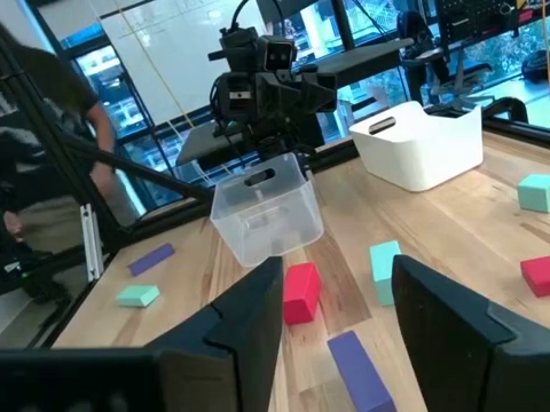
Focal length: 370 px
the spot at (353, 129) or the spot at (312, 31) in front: the spot at (353, 129)
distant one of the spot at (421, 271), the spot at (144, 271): the spot at (144, 271)
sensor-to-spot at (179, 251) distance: 25.5 inches
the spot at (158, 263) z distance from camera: 25.0 inches
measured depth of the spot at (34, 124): 26.5 inches
